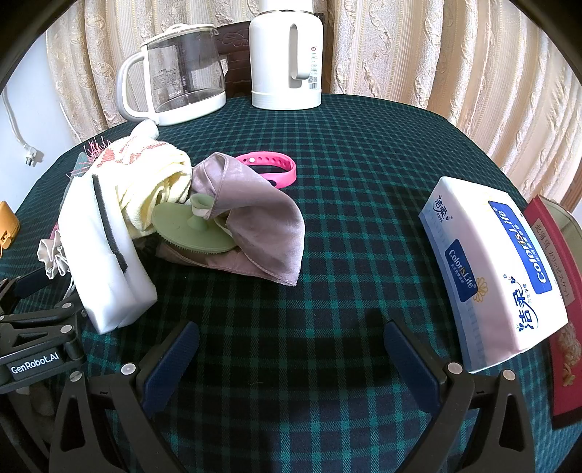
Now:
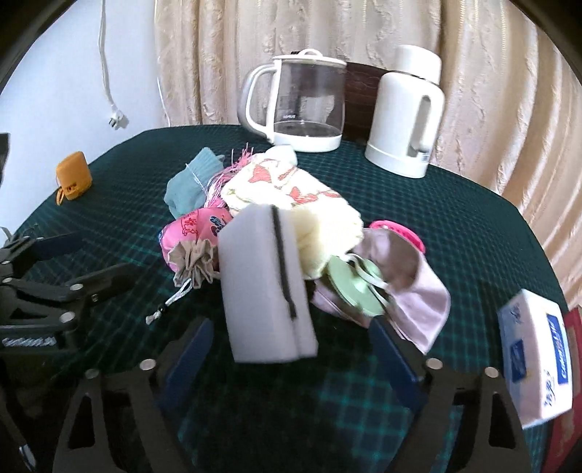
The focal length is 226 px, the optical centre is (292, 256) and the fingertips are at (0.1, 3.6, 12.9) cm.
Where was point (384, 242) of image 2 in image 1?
[216, 169]
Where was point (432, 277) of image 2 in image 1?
[270, 187]
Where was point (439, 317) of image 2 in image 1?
[294, 232]
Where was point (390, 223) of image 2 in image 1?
[256, 154]
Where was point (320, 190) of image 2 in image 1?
[145, 146]
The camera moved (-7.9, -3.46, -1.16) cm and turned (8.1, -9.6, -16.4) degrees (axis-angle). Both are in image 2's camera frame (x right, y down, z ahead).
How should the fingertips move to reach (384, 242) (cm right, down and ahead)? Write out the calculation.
Same point in image 1: (216, 169)
Lens distortion: too large to triangulate
Depth by eye ≈ 15.5 cm
Right of the camera ≈ 6.7 cm
Down from the camera ≈ -1.1 cm
Offset = (right, down, depth) - fingertips = (6.7, -1.1, 15.5) - (0.1, 3.6, 12.9) = (6.6, -4.7, 2.6) cm
Would the fingertips close on that exact spot? no
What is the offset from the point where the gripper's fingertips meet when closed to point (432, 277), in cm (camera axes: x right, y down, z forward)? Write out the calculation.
Same point in image 1: (270, 187)
Lens distortion: too large to triangulate
Depth by eye ≈ 12.5 cm
Right of the camera ≈ 9.1 cm
Down from the camera ≈ 1.3 cm
Offset = (right, down, depth) - fingertips = (9.1, 1.3, 12.5) - (0.1, 3.6, 12.9) = (9.0, -2.3, -0.4) cm
Would the fingertips close on that exact spot? no
